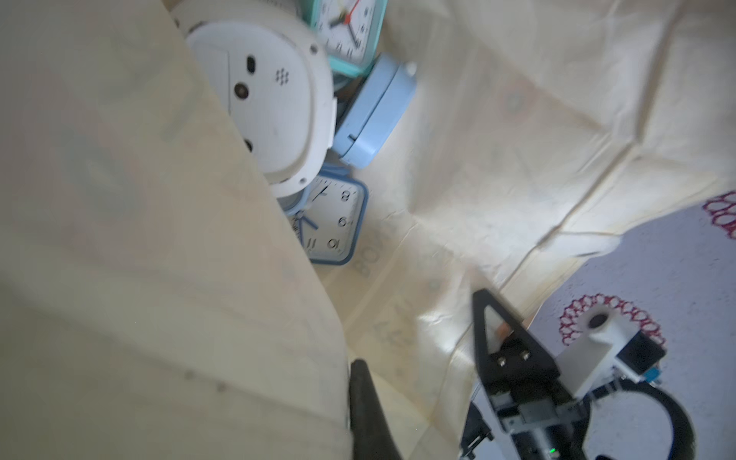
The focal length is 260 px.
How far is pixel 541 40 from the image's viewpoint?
0.470 feet

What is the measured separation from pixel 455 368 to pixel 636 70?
243 millimetres

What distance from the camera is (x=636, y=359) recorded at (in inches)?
8.36

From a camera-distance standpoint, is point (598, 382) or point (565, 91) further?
point (598, 382)

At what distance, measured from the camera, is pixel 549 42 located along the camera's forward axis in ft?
0.463

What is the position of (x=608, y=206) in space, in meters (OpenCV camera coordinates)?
(0.161, -0.013, 0.160)

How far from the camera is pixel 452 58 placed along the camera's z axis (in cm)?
18.2

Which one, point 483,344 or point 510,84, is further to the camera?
point 483,344

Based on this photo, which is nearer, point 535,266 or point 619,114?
point 619,114

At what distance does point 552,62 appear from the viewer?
0.145 m

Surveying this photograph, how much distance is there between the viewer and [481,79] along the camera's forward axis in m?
0.174

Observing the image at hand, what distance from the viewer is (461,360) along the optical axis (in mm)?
258

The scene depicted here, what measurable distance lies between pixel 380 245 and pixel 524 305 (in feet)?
0.539

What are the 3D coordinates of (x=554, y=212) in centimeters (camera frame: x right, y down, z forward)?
(13.7, -1.0, 17.2)

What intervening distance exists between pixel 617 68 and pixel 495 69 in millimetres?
58

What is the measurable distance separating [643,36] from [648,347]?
8.90 inches

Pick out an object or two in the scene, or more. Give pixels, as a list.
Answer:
- blue square clock (336, 222)

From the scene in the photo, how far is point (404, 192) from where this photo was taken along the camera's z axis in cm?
28.2
